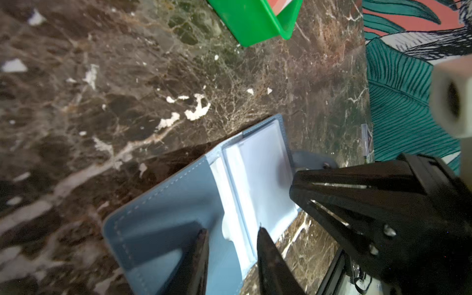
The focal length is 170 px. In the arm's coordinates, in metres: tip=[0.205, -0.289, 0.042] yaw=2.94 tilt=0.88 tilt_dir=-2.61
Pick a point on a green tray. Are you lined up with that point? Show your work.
Green tray: at (249, 19)
Spot straight below the gripper: (210, 225)
Error right in the picture ≈ 0.014 m
Error up in the picture ≈ 0.130 m
Picture right, in the arm's axes = (cos(yaw), sin(yaw)) = (cos(2.94), sin(2.94)) = (-0.980, 0.200)
Picture up, in the arm's axes = (-sin(yaw), cos(yaw)) = (-0.200, -0.980)
Move = error right × picture right + error up × picture up = 0.014 × (-0.980, 0.200) + 0.130 × (-0.200, -0.980) = (-0.040, -0.125) m
New position = tip + move = (0.205, -0.289) + (-0.040, -0.125) = (0.165, -0.414) m
Distance to move = √((-0.040)² + (-0.125)²) = 0.131 m
Lined up (within 0.02 m)? 0.131 ≥ 0.02, so no
